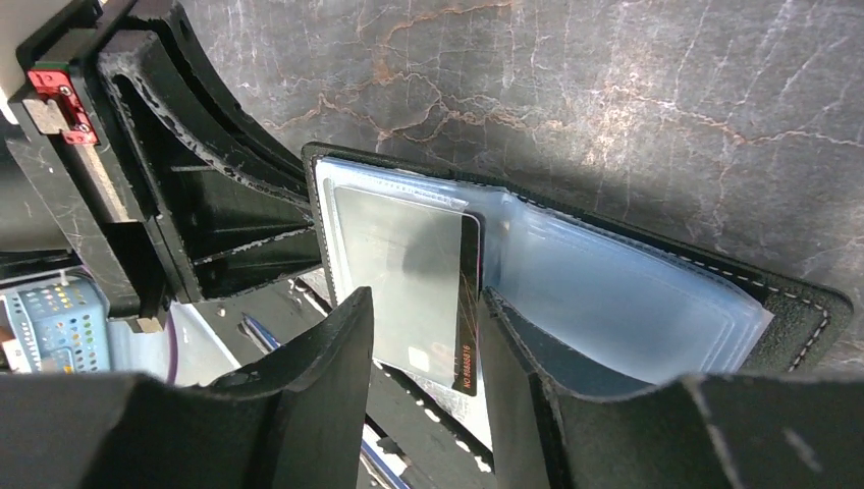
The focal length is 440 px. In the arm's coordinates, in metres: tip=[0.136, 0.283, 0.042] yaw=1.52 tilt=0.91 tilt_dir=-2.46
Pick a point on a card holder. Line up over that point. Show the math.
Card holder: pixel (811, 310)
Where the gripper would land: (431, 292)
Offset right in the image ~ 0.098 m
Offset up in the image ~ 0.014 m, after correcting for the viewing angle (in raw pixels, the point is below the landing spot)
Image right, in the arm's axes = (cos(yaw), sin(yaw)) = (cos(1.52), sin(1.52)) = (0.051, 0.999)
Image up, in the arm's axes = (-sin(yaw), cos(yaw)) = (-0.999, 0.051)
Move = offset right * image right + offset up * image up = 0.098 * (0.051, 0.999) + 0.014 * (-0.999, 0.051) = (-0.009, 0.099) m
Goal = tip + move = (0.136, 0.283) + (-0.009, 0.099) = (0.127, 0.382) m
Distance to move = sqrt((-0.009)**2 + 0.099**2) = 0.099 m
Lined up already (within 0.02 m)? 0.099 >= 0.02, so no
